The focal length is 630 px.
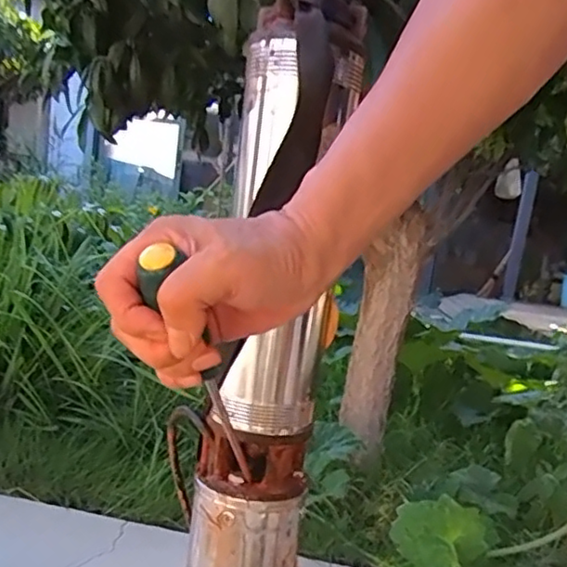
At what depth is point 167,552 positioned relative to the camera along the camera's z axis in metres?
0.902

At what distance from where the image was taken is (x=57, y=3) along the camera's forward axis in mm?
1083

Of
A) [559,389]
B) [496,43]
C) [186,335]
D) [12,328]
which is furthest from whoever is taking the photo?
[559,389]

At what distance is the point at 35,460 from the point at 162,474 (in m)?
0.227

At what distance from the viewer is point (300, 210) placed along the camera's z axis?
33.4cm

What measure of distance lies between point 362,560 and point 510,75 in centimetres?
86.1

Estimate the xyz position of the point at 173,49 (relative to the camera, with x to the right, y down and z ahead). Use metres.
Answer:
(-0.213, -0.438, 1.244)

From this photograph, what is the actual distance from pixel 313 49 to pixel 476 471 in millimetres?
1047

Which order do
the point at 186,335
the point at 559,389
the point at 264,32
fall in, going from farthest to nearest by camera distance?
the point at 559,389
the point at 264,32
the point at 186,335

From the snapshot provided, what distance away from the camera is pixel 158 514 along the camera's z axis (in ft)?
3.341

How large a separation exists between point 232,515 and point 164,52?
3.271 feet

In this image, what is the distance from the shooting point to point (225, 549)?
1.516 feet

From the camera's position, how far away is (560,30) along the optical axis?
34.1cm

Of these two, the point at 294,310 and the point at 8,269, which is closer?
the point at 294,310

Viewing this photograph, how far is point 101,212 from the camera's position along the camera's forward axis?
2.124m

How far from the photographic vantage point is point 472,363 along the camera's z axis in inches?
85.97

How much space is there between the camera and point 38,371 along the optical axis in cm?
122.2

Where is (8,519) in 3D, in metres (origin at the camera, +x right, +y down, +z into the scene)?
(-0.437, 0.375, 0.951)

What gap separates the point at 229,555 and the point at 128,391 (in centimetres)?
89.5

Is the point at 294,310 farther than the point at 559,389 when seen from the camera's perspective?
No

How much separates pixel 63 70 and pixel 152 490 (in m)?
0.840

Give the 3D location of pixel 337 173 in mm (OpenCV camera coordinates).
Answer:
(28, -56, 338)
